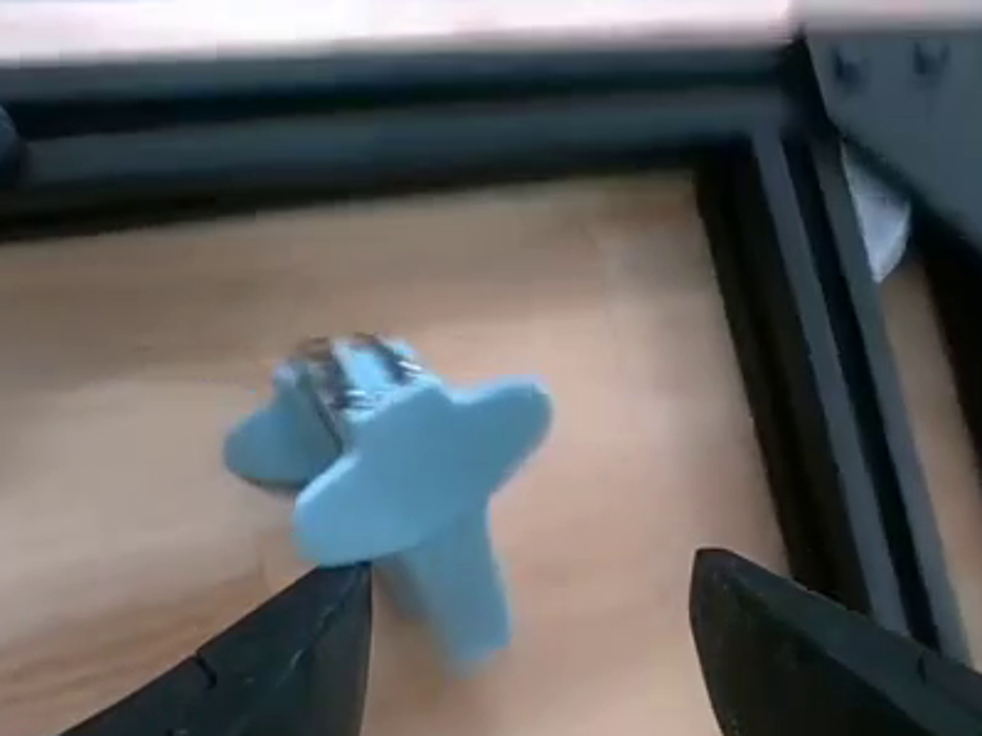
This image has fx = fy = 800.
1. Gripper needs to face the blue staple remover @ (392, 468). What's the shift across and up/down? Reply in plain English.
The alignment correction needed for the blue staple remover @ (392, 468) in the end effector's frame is 2.2 centimetres to the left and 1.2 centimetres up.
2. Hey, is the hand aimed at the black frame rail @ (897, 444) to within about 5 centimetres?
nope
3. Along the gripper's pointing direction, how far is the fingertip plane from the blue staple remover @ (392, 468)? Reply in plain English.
The forward offset of the blue staple remover @ (392, 468) from the gripper's fingertips along the tool axis is 0.9 centimetres.
